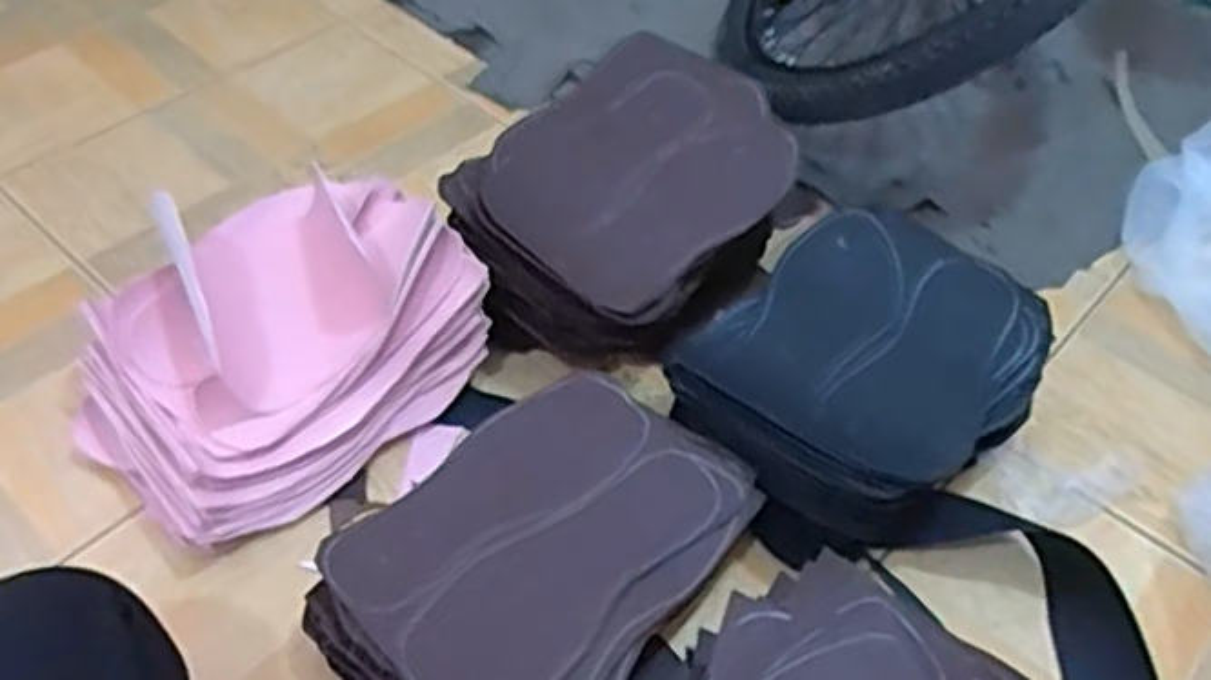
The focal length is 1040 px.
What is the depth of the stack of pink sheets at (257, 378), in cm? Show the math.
Endpoints: (96, 462), (463, 241)
Physical size ≈ 32.1 cm
Size in the image = √((463 - 96)² + (462 - 241)²) = 428 px
Distance = focal length × physical size / size in the image = 1040 × 32.1 / 428 = 78.0 cm
